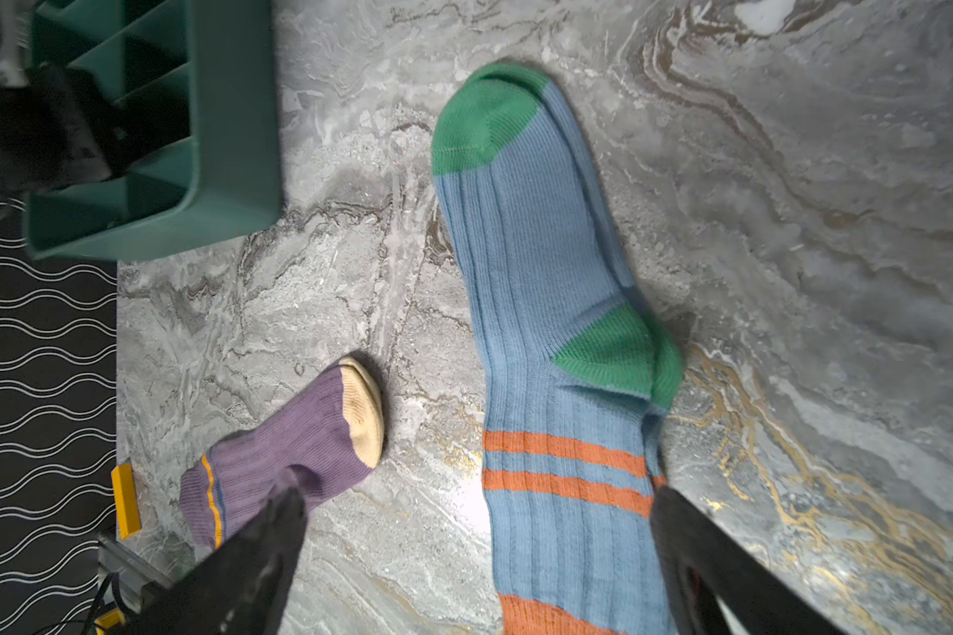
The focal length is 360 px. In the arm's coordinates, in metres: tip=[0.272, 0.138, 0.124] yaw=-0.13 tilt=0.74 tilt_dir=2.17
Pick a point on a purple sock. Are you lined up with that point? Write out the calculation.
Purple sock: at (319, 440)
Where the gripper would land if lowered vertically: (581, 424)
Offset right in the picture ≈ -0.208 m
Offset up in the picture ≈ -0.034 m
Picture right, in the arm's axes = (cos(yaw), sin(yaw)) = (cos(-0.13), sin(-0.13)) = (0.992, -0.130)
Picture up, in the arm's axes = (-sin(yaw), cos(yaw)) = (0.130, 0.992)
Move = offset right × picture right + offset up × picture up = -0.208 × (0.992, -0.130) + (-0.034) × (0.130, 0.992) = (-0.211, -0.007) m
Goal = tip + move = (0.272, 0.138) + (-0.211, -0.007) = (0.061, 0.131) m
Distance to move = √((-0.211)² + (-0.007)²) = 0.211 m
Lined up (within 0.02 m)? 0.211 ≥ 0.02, so no
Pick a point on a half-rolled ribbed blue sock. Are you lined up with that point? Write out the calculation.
Half-rolled ribbed blue sock: at (566, 351)
Where the gripper would land if lowered vertically: (581, 424)
Offset right in the picture ≈ -0.007 m
Offset up in the picture ≈ 0.035 m
Picture right, in the arm's axes = (cos(yaw), sin(yaw)) = (cos(-0.13), sin(-0.13)) = (0.992, -0.130)
Picture up, in the arm's axes = (-sin(yaw), cos(yaw)) = (0.130, 0.992)
Move = offset right × picture right + offset up × picture up = -0.007 × (0.992, -0.130) + 0.035 × (0.130, 0.992) = (-0.002, 0.036) m
Goal = tip + move = (0.272, 0.138) + (-0.002, 0.036) = (0.270, 0.174) m
Distance to move = √((-0.002)² + 0.036²) = 0.036 m
Lined up (within 0.02 m)? 0.036 ≥ 0.02, so no
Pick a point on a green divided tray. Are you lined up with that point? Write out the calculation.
Green divided tray: at (206, 71)
Where the gripper would land if lowered vertically: (581, 424)
Offset right in the picture ≈ -0.252 m
Offset up in the picture ≈ 0.228 m
Picture right, in the arm's axes = (cos(yaw), sin(yaw)) = (cos(-0.13), sin(-0.13)) = (0.992, -0.130)
Picture up, in the arm's axes = (-sin(yaw), cos(yaw)) = (0.130, 0.992)
Move = offset right × picture right + offset up × picture up = -0.252 × (0.992, -0.130) + 0.228 × (0.130, 0.992) = (-0.220, 0.259) m
Goal = tip + move = (0.272, 0.138) + (-0.220, 0.259) = (0.052, 0.397) m
Distance to move = √((-0.220)² + 0.259²) = 0.340 m
Lined up (within 0.02 m)? 0.340 ≥ 0.02, so no
